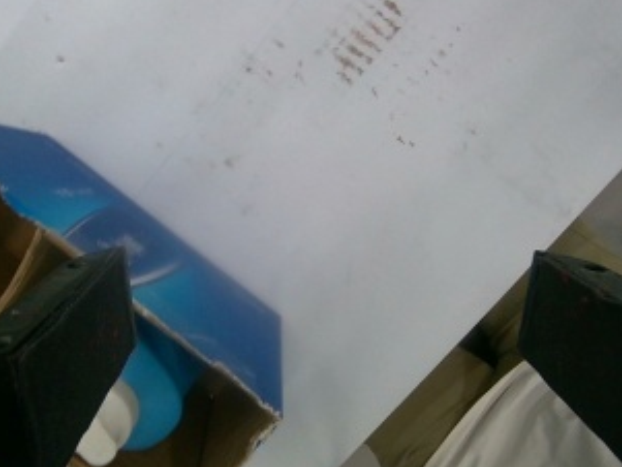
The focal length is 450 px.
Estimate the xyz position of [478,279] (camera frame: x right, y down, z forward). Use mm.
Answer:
(152, 43, 418)

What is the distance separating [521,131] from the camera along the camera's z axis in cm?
40.6

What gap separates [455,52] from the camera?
0.391 m

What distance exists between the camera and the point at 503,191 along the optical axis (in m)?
0.411

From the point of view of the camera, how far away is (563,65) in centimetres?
40.3

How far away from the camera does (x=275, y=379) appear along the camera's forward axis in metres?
0.273

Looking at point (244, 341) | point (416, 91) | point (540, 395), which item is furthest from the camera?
point (540, 395)

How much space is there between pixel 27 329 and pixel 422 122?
377 mm

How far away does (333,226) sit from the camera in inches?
15.64

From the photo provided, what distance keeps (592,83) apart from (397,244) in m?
0.220

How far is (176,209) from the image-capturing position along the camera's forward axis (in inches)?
15.02

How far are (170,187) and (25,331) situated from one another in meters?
0.332

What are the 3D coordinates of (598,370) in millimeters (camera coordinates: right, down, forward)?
(48, 23, 78)

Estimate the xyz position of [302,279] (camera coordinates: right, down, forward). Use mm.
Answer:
(-8, 42, 400)

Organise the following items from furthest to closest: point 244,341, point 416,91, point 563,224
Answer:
point 563,224 > point 416,91 > point 244,341

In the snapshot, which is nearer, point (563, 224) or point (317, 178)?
point (317, 178)

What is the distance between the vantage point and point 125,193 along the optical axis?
37.5 centimetres

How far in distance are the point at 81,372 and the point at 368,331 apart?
357 millimetres

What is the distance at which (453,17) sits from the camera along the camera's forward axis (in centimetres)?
38.7

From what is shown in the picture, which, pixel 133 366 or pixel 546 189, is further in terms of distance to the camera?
pixel 546 189

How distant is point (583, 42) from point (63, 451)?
477 mm

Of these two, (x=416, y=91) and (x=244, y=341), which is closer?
(x=244, y=341)

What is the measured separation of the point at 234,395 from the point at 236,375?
129 millimetres
